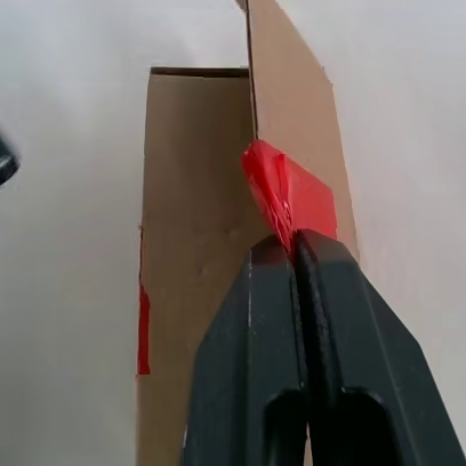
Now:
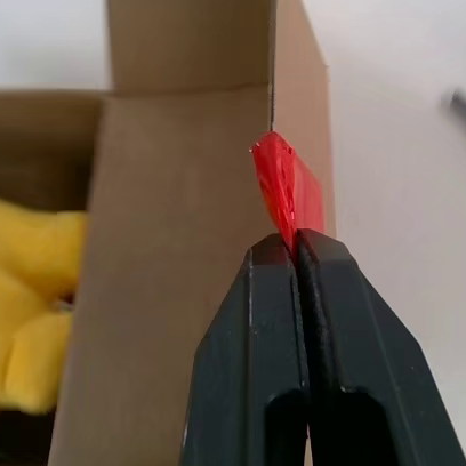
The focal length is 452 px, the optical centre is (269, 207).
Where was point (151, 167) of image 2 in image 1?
hidden
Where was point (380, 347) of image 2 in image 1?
on the gripper
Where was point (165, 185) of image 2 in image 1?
hidden
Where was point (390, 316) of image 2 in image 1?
on the gripper
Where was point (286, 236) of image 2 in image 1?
on the gripper
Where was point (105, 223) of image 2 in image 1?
hidden
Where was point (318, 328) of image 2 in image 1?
on the gripper
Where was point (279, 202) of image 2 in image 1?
moved
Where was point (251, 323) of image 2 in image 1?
on the gripper
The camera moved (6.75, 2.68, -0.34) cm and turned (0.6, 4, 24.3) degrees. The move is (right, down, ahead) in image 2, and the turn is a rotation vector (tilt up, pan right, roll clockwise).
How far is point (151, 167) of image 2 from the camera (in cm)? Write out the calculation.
Match in image 1: hidden, so can't triangulate
Depth by eye: about 17.2 cm
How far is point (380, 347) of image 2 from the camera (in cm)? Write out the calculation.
Match in image 1: it moves with the camera, so can't triangulate
Depth by eye: about 6.0 cm
